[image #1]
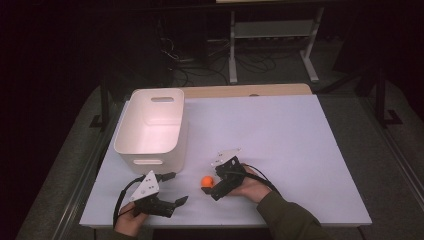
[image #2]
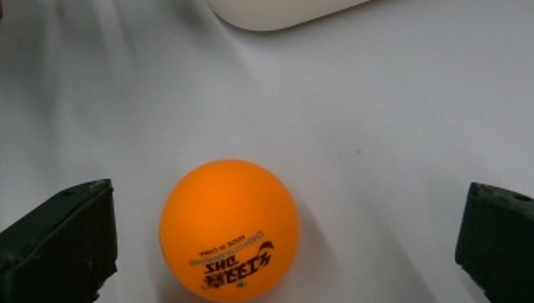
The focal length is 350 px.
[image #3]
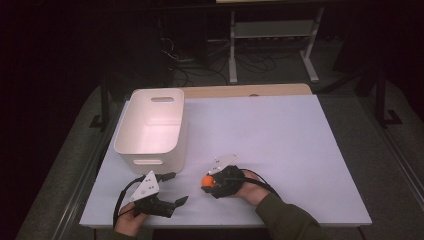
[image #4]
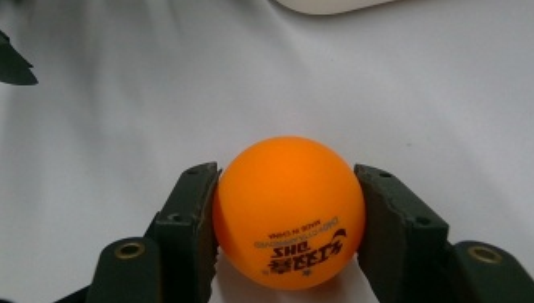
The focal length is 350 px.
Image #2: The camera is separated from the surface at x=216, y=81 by 16.3 cm.
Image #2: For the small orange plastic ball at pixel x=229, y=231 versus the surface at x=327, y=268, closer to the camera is the small orange plastic ball at pixel x=229, y=231.
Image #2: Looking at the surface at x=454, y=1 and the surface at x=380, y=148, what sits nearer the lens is the surface at x=380, y=148.
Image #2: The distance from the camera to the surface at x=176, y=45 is 17.7 cm.
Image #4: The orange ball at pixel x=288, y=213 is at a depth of 6.5 cm.
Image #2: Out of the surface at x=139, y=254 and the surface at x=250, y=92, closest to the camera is the surface at x=139, y=254.
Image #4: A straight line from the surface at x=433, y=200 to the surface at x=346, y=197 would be 6.9 cm long.
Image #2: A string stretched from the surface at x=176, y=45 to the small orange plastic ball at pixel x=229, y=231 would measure 12.4 cm.
